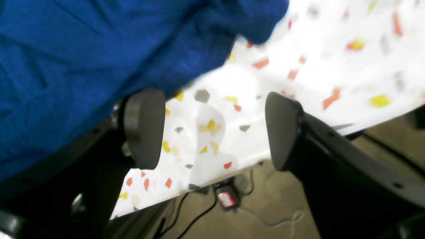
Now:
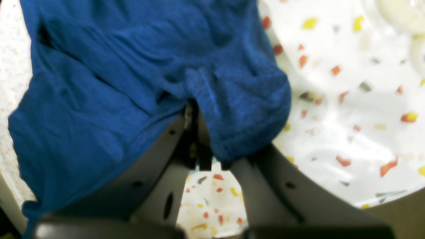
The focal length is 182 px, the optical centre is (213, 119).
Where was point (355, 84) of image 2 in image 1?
[303, 8]
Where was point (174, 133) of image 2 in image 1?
on the gripper
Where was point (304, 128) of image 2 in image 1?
[250, 61]
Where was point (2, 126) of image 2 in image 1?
out of view
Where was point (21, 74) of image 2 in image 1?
out of view
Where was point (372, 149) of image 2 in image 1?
[316, 83]
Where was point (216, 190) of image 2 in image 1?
hidden
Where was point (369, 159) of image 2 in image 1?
[313, 95]
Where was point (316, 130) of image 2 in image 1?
[263, 64]
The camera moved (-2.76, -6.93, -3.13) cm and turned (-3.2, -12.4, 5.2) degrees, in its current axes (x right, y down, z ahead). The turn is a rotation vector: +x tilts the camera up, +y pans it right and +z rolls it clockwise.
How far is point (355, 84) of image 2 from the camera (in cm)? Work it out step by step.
Match in image 1: (303, 8)
Lens distortion: small
Corrected for the turn = (303, 8) rotated by (3.2, 12.4, -5.2) degrees = (350, -35)
Disparity in y = -35 - 84 = -119 px
Pixels from centre = -35 - 119 = -154 px
Depth = (focal length × move down - pixels from centre × move ahead) / disparity = (182 × (-6.93) - (-154) × (-3.13)) / (-119) = (-1261.26 - 482.02) / (-119) = -1743.28 / (-119) = 14.6 cm
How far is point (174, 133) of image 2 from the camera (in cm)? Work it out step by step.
Match in image 1: it moves with the camera, so can't triangulate
Depth ≈ 8.8 cm
